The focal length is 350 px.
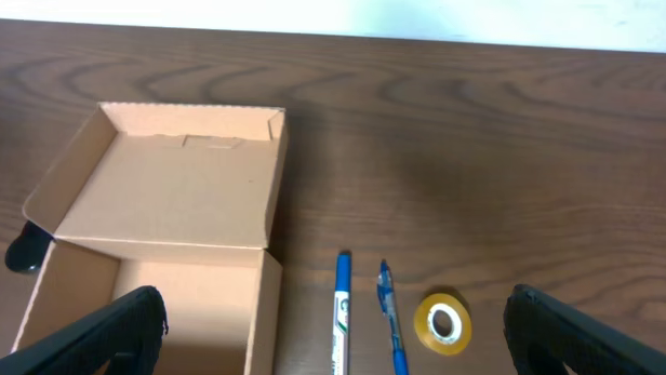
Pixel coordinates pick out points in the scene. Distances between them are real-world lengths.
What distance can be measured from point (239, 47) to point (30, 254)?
1.184ft

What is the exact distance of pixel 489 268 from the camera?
38.3 cm

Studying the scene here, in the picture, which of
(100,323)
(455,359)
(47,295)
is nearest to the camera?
(100,323)

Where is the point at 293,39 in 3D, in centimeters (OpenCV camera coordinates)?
(-5.7, -21.4, 50.4)

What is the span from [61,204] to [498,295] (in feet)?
1.441

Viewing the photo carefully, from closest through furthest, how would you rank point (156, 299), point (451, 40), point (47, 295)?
1. point (156, 299)
2. point (47, 295)
3. point (451, 40)

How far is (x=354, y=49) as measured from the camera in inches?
19.47

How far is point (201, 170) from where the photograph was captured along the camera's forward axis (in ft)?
1.157

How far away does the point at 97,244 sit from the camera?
0.317 metres

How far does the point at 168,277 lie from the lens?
38.7cm

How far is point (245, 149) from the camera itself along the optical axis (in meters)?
0.369

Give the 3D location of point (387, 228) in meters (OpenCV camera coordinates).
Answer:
(0.062, 0.047, 0.402)

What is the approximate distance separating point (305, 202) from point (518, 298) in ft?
1.104

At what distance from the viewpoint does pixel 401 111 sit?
45.7cm

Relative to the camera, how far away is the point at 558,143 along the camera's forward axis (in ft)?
1.425

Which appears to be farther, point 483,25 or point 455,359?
point 483,25

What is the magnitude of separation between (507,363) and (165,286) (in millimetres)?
367

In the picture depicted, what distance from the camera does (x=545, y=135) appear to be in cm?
43.8

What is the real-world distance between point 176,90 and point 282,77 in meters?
0.146

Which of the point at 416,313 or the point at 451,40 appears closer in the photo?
the point at 416,313

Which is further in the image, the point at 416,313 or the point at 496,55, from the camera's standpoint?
the point at 496,55

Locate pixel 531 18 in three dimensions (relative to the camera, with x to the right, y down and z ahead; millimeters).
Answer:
(257, -219, 450)

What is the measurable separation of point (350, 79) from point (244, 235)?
0.274 m
